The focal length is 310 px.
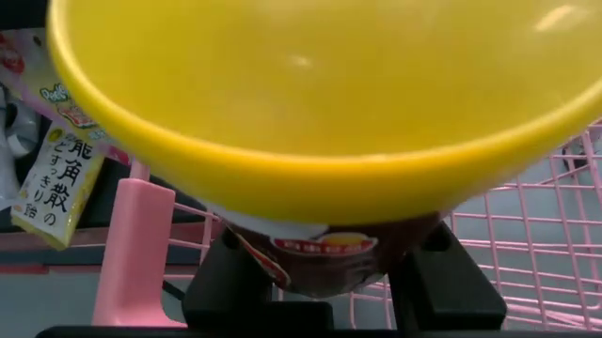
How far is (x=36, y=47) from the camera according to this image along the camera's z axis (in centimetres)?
25.8

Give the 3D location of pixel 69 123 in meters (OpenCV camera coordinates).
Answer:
(-0.231, -0.046, 0.316)

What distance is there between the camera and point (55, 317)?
934 millimetres

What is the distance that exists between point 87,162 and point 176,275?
0.518m

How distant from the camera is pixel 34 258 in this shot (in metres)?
0.952

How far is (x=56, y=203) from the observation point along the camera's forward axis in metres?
0.412

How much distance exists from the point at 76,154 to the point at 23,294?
0.881 m

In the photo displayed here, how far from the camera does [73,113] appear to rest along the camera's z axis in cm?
30.2

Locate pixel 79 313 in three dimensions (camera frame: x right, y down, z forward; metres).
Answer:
(-0.639, 0.427, 0.918)

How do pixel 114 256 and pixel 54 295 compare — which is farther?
pixel 54 295

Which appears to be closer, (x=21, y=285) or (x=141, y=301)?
(x=141, y=301)

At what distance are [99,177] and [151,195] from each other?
34.5 cm

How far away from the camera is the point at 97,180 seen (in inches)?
17.00

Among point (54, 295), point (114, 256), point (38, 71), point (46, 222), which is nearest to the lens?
point (114, 256)

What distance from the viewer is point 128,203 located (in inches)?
5.76

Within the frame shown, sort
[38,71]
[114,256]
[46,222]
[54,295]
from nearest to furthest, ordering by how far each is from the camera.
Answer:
1. [114,256]
2. [38,71]
3. [46,222]
4. [54,295]

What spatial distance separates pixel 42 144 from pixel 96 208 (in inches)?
5.41

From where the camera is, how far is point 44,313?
37.14 inches

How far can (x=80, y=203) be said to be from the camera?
0.409 m

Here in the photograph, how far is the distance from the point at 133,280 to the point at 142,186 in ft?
0.141

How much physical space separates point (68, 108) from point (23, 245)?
0.988ft

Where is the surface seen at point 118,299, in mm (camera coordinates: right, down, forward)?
(-76, 56, 132)
